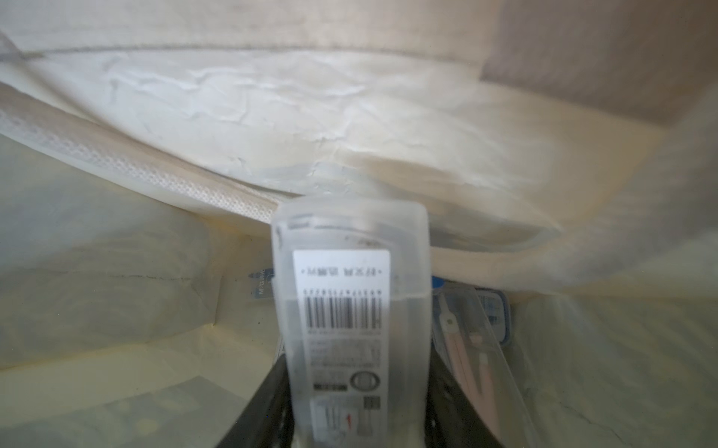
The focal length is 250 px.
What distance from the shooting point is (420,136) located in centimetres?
6.2

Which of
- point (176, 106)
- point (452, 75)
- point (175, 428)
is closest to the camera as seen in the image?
point (452, 75)

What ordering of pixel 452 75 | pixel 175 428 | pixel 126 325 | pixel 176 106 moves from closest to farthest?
pixel 452 75, pixel 176 106, pixel 175 428, pixel 126 325

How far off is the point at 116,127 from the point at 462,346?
226 mm

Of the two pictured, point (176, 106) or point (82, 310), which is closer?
point (176, 106)

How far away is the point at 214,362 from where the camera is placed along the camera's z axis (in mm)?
259

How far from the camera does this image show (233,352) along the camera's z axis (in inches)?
11.04

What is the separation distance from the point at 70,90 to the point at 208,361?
0.860ft

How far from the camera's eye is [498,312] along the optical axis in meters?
0.21

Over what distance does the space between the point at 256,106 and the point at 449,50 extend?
48 mm

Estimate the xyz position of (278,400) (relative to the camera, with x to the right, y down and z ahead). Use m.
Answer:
(-0.021, 0.044, 0.067)

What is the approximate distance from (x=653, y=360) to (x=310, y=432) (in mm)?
160

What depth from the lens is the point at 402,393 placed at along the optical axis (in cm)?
7.4

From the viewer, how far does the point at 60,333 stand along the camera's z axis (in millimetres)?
166

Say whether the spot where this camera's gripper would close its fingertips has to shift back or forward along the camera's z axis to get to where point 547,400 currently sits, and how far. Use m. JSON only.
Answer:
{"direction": "forward", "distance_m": 0.075}

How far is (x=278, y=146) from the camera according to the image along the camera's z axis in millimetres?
80

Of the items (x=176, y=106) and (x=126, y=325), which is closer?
(x=176, y=106)

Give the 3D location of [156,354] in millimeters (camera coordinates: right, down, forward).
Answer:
(-181, 111, 226)

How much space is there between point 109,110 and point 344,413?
11.1 cm

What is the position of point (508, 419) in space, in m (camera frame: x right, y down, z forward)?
(0.096, 0.116, 0.158)

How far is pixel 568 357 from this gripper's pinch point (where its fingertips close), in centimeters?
16.4

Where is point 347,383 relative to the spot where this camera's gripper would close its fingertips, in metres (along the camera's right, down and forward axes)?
(-0.004, -0.007, -0.022)

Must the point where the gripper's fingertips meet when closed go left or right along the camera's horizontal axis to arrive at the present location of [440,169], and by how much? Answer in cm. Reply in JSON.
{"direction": "right", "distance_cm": 2.2}

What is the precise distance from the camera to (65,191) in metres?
0.16

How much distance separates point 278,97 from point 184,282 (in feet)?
0.84

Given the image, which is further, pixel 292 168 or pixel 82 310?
pixel 82 310

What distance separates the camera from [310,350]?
7.0 cm
